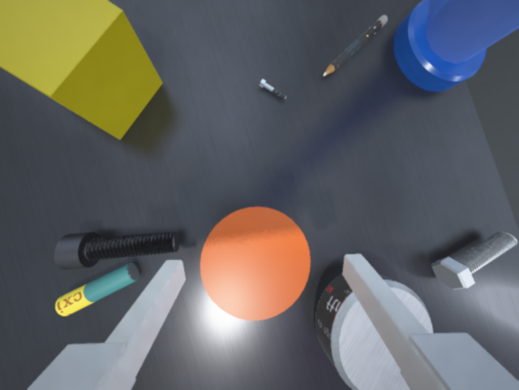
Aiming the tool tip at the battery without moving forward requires 118 mm left and 22 mm down.
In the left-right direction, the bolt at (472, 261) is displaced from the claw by 192 mm right.
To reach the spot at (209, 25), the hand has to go left.
